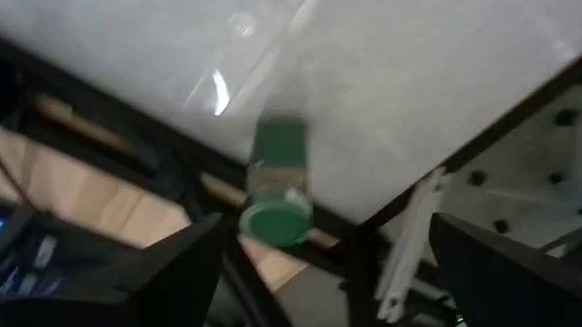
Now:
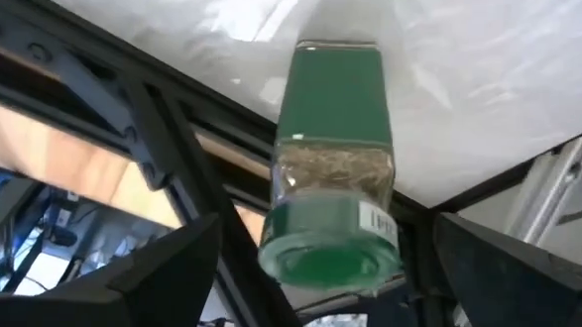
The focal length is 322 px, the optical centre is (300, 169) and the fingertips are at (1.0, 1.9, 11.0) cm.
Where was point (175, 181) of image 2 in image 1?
[189, 196]
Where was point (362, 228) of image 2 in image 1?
[288, 204]
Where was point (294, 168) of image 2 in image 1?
[257, 177]
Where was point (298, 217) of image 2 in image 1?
[259, 197]
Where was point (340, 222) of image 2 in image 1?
[279, 198]
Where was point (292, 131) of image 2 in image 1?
[258, 158]
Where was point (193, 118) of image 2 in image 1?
[200, 166]
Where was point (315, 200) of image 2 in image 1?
[267, 189]
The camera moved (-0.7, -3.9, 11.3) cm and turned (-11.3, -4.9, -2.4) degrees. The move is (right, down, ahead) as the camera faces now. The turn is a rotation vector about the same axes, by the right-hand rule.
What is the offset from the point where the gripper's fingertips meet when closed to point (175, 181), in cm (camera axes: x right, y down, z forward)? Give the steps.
Match in image 1: (189, 196)
Lens distortion: small
Without the rotation = (189, 196) rotated by (11.3, 4.9, 2.4) degrees = (219, 128)
Parallax in y = 128 − 181 = -53 px
Pixels from centre = 128 − 169 = -41 px
Depth = (focal length × move down − pixels from centre × move ahead) ÷ parallax = (322 × (-3.9) − (-41) × 11.3) ÷ (-53) = (-1255.8 − (-463.3)) ÷ (-53) = -792.5 ÷ (-53) = 15.0 cm
Right of the camera = (x − centre x) × depth ÷ focal length = (175 − 300) × 15.0 ÷ 322 = -5.8 cm
Down from the camera = (y − centre y) × depth ÷ focal length = (181 − 169) × 15.0 ÷ 322 = 0.6 cm
From the fingertips = (right, down, depth) − fingertips = (-5.8, 0.6, 15.0) − (1.0, 1.9, 11.0) = (-6.8, -1.3, 4.0) cm
Would closing now pinch that exact spot? no
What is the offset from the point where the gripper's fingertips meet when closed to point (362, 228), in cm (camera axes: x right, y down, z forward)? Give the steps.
Match in image 1: (288, 204)
Lens distortion: small
Without the rotation = (288, 204) rotated by (11.3, 4.9, 2.4) degrees = (316, 140)
Parallax in y = 140 − 228 = -88 px
Pixels from centre = 140 − 169 = -29 px
Depth = (focal length × move down − pixels from centre × move ahead) ÷ parallax = (322 × (-3.9) − (-29) × 11.3) ÷ (-88) = (-1255.8 − (-327.7)) ÷ (-88) = -928.1 ÷ (-88) = 10.5 cm
Right of the camera = (x − centre x) × depth ÷ focal length = (362 − 300) × 10.5 ÷ 322 = 2.0 cm
Down from the camera = (y − centre y) × depth ÷ focal length = (228 − 169) × 10.5 ÷ 322 = 1.9 cm
From the fingertips = (right, down, depth) − fingertips = (2.0, 1.9, 10.5) − (1.0, 1.9, 11.0) = (1.0, 0.0, -0.5) cm
Would closing now pinch that exact spot? yes
